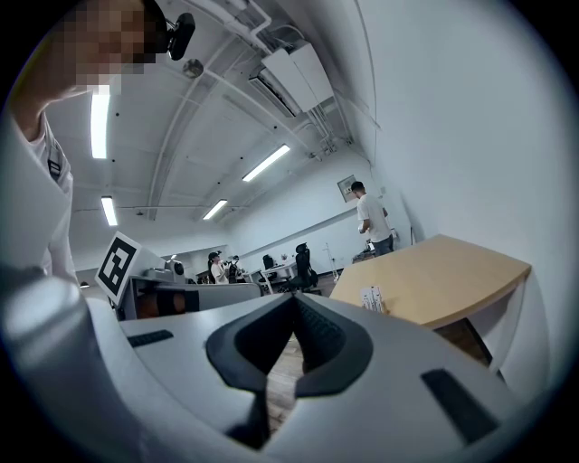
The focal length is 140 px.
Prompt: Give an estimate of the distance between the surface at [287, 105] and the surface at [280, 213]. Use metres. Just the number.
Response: 2.98

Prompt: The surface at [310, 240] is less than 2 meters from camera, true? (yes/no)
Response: No.

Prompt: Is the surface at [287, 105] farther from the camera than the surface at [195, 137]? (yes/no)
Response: No.

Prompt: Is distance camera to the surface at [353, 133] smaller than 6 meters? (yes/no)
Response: Yes.

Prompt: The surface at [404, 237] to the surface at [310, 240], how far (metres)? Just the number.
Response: 2.38

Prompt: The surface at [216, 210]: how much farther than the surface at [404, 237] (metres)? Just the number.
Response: 1.25

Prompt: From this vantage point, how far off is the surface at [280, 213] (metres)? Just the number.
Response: 4.20

